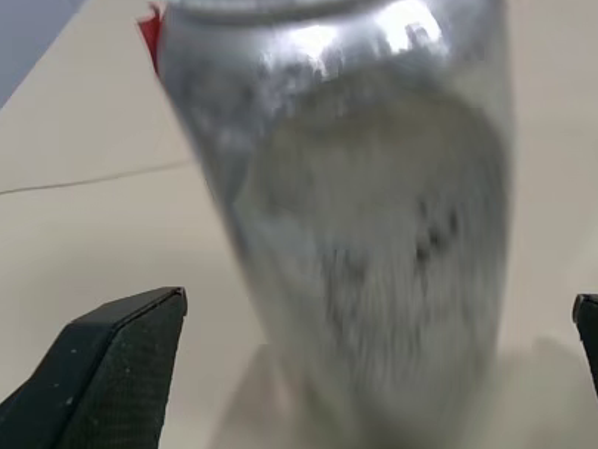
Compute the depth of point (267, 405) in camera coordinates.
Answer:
5.7 in
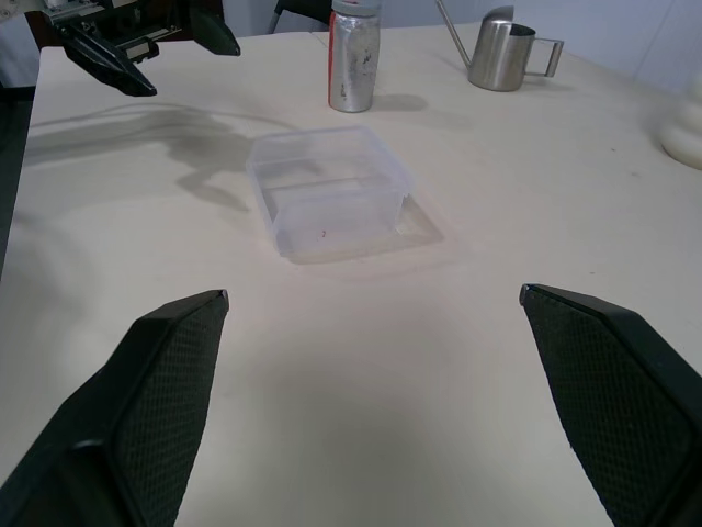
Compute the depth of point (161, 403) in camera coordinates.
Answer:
2.6 in
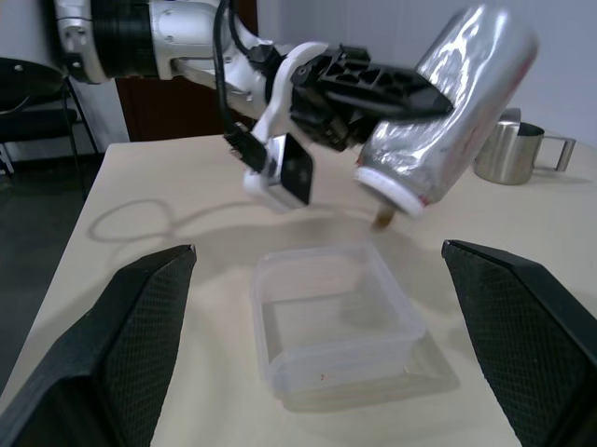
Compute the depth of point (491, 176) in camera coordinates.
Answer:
20.5 in
